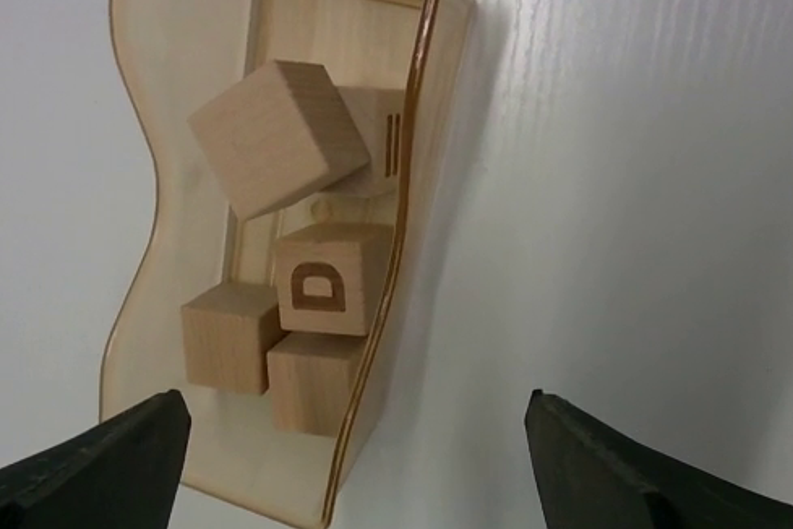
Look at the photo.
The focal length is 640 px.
Operator: How far ahead along the tool axis is the shallow tray near (184, 205) from the TCP?
(1) 108 mm
(2) 176 mm
Robot: (1)
Operator: Relative to the gripper, is the shallow tray near (184, 205) on the left?
(1) No
(2) Yes
Robot: (2)
Operator: Does reaching the wood blocks near (317, 288) mean moving the hand left or right?
(1) right
(2) left
Robot: (2)
Operator: How much further along its pointing direction must the tool tip go to reach the level of the wood blocks near (317, 288)?
(1) 263 mm
(2) 26 mm
(3) 56 mm
(4) 122 mm
Robot: (3)
